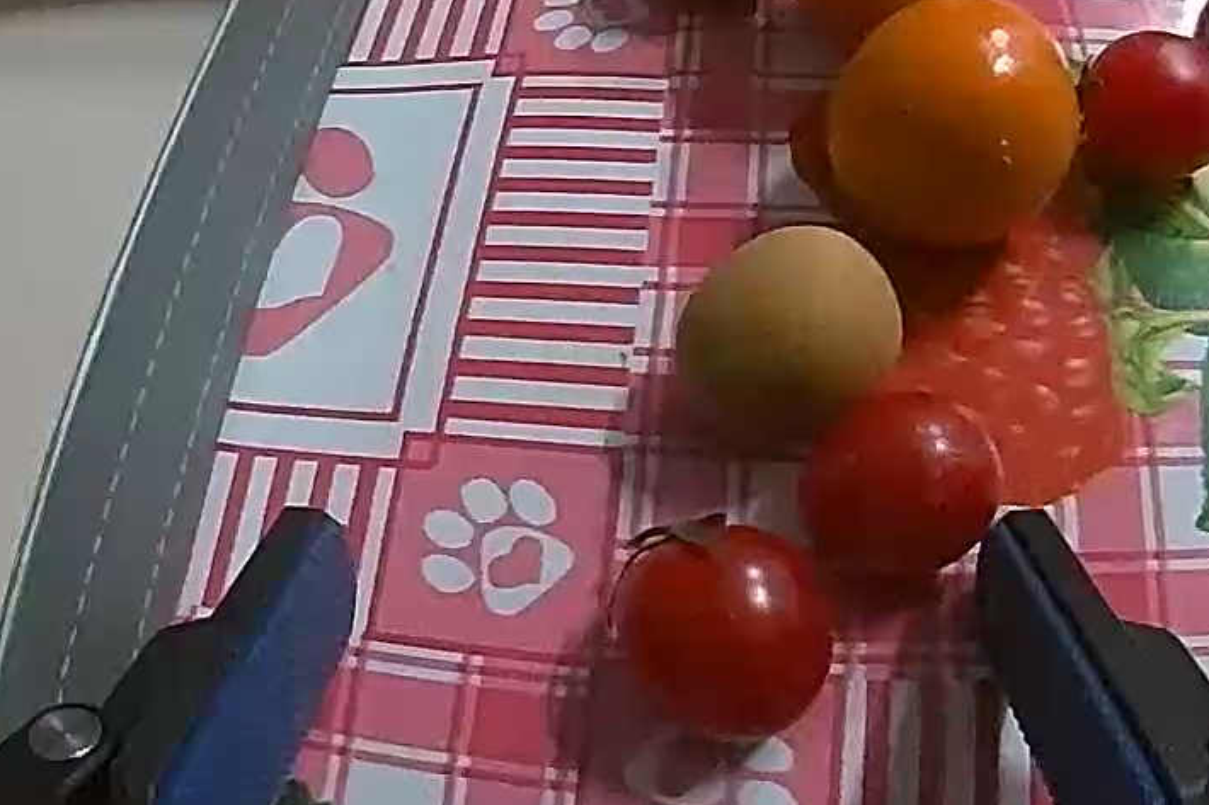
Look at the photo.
Looking at the red cherry tomato at (719, 615), how wide is it? Answer: The estimated width of the red cherry tomato at (719, 615) is 0.9 inches.
How wide is the kiwi at (796, 322), so I know how far to open the claw? Answer: The width across the kiwi at (796, 322) works out to 1.0 inches.
